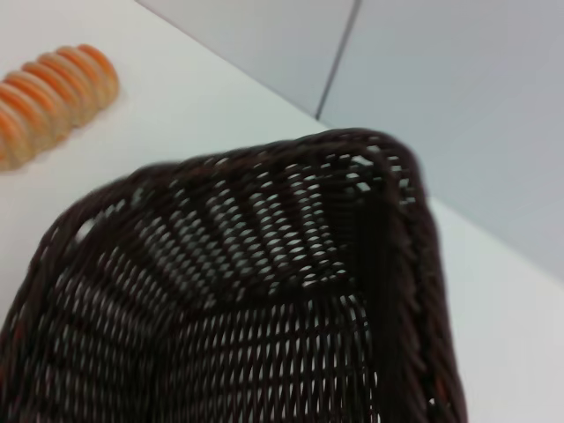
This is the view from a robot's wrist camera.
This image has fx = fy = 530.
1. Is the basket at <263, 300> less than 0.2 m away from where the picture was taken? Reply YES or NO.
NO
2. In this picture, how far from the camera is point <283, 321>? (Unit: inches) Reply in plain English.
Point <283, 321> has a depth from the camera of 15.9 in.
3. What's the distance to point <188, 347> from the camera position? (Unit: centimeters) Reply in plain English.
Point <188, 347> has a depth from the camera of 39.5 cm.
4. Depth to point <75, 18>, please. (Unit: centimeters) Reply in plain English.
In this image, the depth of point <75, 18> is roughly 53.9 cm.
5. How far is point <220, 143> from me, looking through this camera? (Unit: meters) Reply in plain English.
Looking through the camera, point <220, 143> is about 0.489 m away.
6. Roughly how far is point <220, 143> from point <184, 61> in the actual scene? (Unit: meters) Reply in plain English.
Point <184, 61> lies at a distance from point <220, 143> of about 0.115 m.
